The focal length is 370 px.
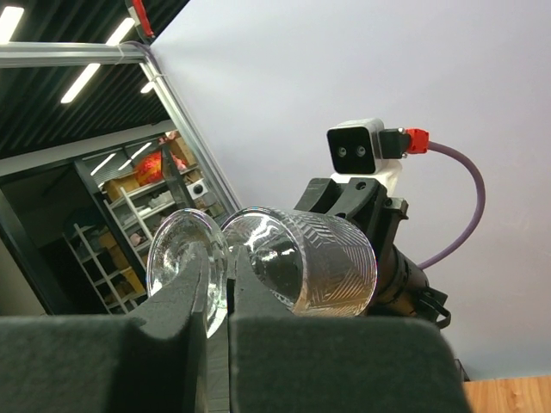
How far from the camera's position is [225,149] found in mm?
856

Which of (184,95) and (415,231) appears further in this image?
(184,95)

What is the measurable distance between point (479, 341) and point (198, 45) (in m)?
0.835

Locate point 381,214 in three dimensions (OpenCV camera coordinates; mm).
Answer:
(75, 6, 273)

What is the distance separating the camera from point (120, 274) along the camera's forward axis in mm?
4777

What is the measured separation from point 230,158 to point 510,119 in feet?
1.756

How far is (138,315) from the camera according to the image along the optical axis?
2.94 inches

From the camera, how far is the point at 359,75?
26.69 inches

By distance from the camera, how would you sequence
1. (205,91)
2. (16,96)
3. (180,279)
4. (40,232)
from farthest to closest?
(40,232), (16,96), (205,91), (180,279)

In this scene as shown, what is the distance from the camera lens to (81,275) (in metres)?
4.780

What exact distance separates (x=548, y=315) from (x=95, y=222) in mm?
4974

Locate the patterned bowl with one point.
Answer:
[313,262]

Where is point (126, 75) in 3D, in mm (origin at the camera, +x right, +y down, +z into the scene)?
(-1604, -1418, 3837)

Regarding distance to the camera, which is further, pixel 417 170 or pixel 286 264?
pixel 417 170

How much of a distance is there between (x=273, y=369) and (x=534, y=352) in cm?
86.5

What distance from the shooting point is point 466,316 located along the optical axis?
74.9 cm

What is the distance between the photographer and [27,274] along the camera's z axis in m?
3.704

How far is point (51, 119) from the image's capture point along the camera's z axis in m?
3.712
